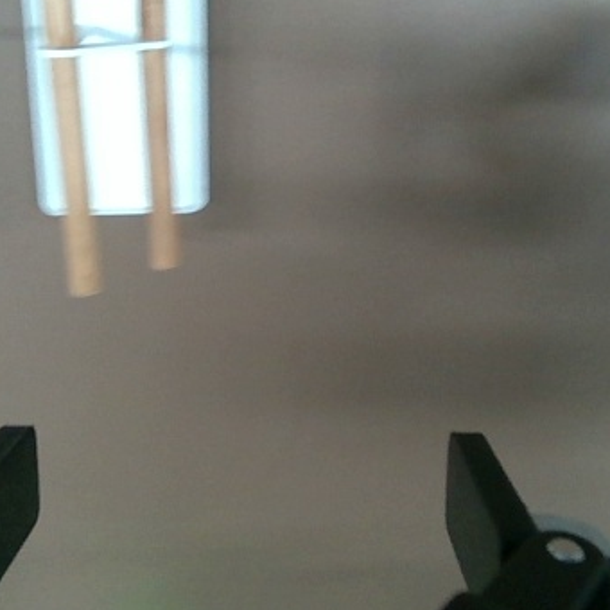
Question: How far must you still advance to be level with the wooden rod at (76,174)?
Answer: 170 mm.

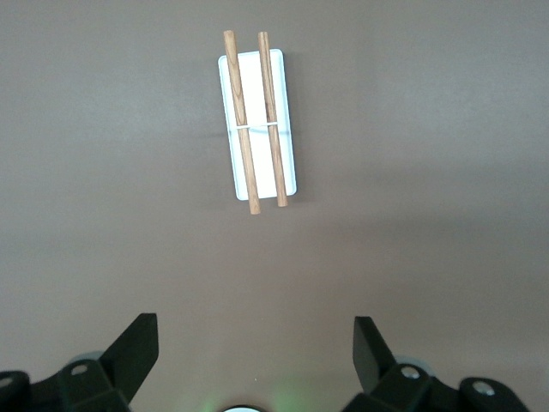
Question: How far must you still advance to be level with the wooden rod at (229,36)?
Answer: 277 mm.

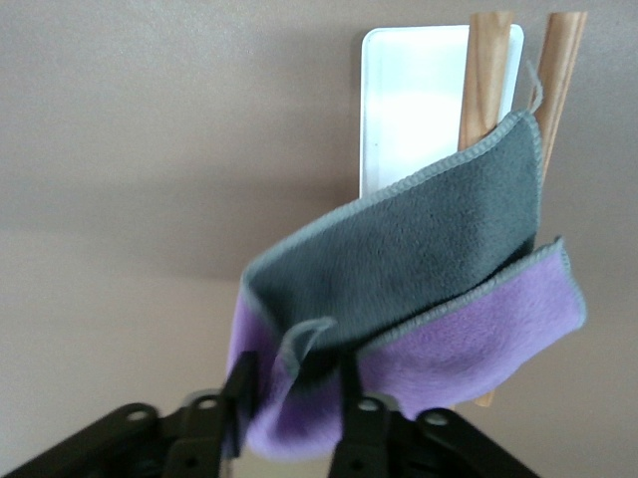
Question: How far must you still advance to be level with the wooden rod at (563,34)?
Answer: 15 mm.

